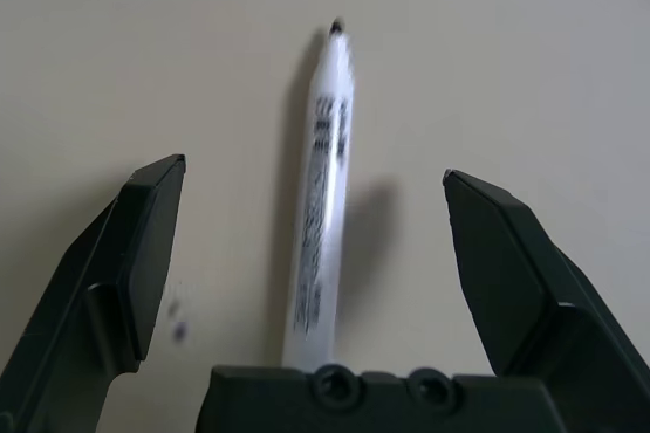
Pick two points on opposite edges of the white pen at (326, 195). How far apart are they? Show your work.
True span: about 1.4 cm
Endpoints: (298, 193), (345, 197)
Span in the image = sqrt((345 - 298)^2 + (197 - 193)^2) = 47 px
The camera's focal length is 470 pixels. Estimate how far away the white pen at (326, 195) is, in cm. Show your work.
Depth = focal length * true span / span in the image = 470 * 1.4 / 47 = 14.0 cm
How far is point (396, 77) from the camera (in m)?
0.145
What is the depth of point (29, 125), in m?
0.154
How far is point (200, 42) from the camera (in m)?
0.152
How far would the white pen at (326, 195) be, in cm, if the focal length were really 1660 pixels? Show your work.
Depth = focal length * true span / span in the image = 1660 * 1.4 / 47 = 49.4 cm
